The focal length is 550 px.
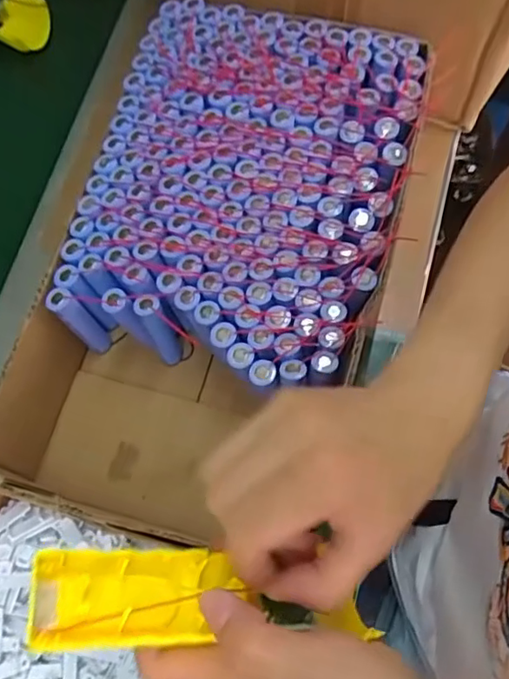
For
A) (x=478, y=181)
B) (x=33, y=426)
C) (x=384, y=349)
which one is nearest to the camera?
(x=33, y=426)

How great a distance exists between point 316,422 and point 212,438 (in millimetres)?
208

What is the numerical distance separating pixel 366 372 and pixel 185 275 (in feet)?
0.529

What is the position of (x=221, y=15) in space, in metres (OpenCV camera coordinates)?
(-0.025, -0.243, 0.488)

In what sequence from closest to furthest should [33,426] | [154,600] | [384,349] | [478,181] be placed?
[154,600], [33,426], [384,349], [478,181]

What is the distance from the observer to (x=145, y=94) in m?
0.465

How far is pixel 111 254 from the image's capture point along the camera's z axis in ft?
1.353

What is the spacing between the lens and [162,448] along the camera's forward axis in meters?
0.416

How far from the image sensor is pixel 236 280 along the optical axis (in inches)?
15.75

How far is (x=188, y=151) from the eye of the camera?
44.3 centimetres

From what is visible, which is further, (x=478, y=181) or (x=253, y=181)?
(x=478, y=181)

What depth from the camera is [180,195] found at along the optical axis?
42.8cm

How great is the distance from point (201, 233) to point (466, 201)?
1.026m

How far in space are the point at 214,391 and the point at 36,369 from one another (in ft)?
0.421

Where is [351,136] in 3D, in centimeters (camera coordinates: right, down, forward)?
(7.1, -14.1, 43.8)

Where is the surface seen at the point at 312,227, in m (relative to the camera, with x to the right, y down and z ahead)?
(0.041, -0.074, 0.414)

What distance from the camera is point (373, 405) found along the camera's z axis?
0.241 meters

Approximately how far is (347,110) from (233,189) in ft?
0.339

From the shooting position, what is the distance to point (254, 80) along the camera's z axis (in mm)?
460

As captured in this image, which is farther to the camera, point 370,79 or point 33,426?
point 370,79

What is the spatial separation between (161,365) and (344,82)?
25.3 cm

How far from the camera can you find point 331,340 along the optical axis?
377mm

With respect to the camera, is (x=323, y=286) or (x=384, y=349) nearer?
(x=323, y=286)
